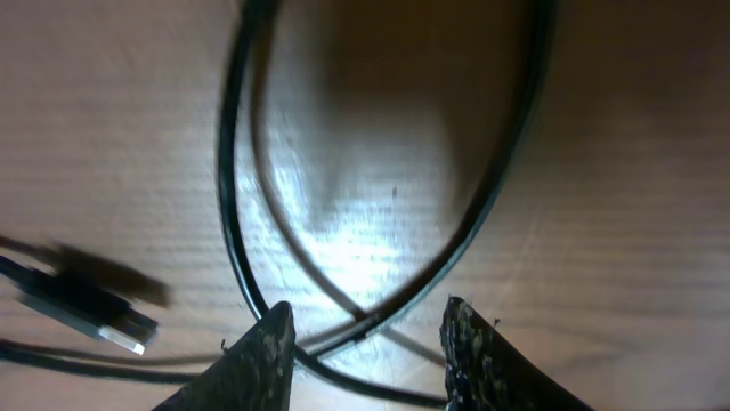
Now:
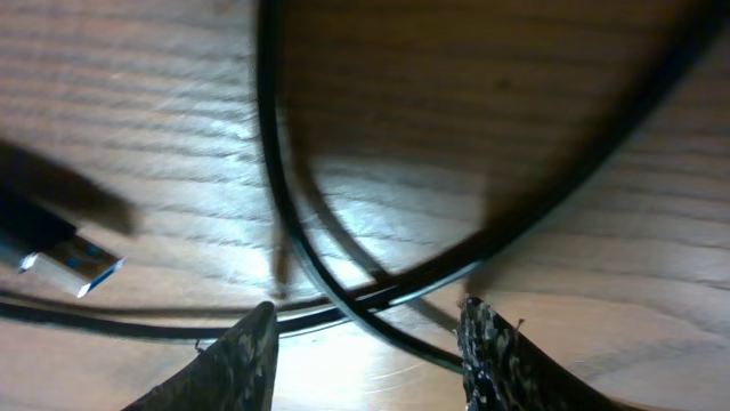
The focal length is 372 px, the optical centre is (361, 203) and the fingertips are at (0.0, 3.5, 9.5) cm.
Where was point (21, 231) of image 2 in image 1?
[94, 310]
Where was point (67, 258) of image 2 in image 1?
[124, 327]
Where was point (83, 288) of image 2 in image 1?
[137, 347]
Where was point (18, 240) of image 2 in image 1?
[93, 316]
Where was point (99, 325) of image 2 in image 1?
[146, 375]
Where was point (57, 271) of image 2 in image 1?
[118, 336]
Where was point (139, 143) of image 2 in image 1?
[169, 247]
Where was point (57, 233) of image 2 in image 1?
[118, 309]
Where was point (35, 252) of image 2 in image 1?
[103, 325]
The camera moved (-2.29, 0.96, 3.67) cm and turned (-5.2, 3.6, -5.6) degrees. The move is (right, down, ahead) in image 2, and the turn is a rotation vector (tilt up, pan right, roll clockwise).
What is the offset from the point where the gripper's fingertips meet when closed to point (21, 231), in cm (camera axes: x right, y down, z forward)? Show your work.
In image 1: (94, 310)
Lens distortion: small
Without the rotation = (94, 310) rotated by (5.2, -3.6, 5.6) degrees = (55, 250)
Disparity in x = 55 - 21 = 34 px
Pixels from centre = 55 - 361 = -306 px
Depth = (focal length * move right - pixels from centre * move ahead) / disparity = (372 * (-2.29) - (-306) * 3.67) / 34 = (-851.88 - (-1123.02)) / 34 = 271.14 / 34 = 8.0 cm
Right of the camera = (x - centre x) * depth / focal length = (21 - 361) * 8.0 / 372 = -7.3 cm
Down from the camera = (y - centre y) * depth / focal length = (231 - 203) * 8.0 / 372 = 0.6 cm
Offset = (right, down, depth) - fingertips = (-7.3, 0.6, 8.0) - (0.0, 3.5, 9.5) = (-7.3, -2.9, -1.5) cm
If I closed now, would that point be between the fingertips? no
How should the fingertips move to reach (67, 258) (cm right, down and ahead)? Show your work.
In image 1: (124, 327)
Lens distortion: small
Without the rotation = (124, 327) rotated by (5.2, -3.6, 5.6) degrees = (86, 270)
Disparity in x = 86 - 67 = 19 px
Pixels from centre = 86 - 361 = -275 px
Depth = (focal length * move right - pixels from centre * move ahead) / disparity = (372 * (-2.29) - (-275) * 3.67) / 19 = (-851.88 - (-1009.25)) / 19 = 157.37 / 19 = 8.3 cm
Right of the camera = (x - centre x) * depth / focal length = (67 - 361) * 8.3 / 372 = -6.6 cm
Down from the camera = (y - centre y) * depth / focal length = (258 - 203) * 8.3 / 372 = 1.2 cm
Offset = (right, down, depth) - fingertips = (-6.6, 1.2, 8.3) - (0.0, 3.5, 9.5) = (-6.6, -2.3, -1.2) cm
If I closed now, would that point be between the fingertips? no
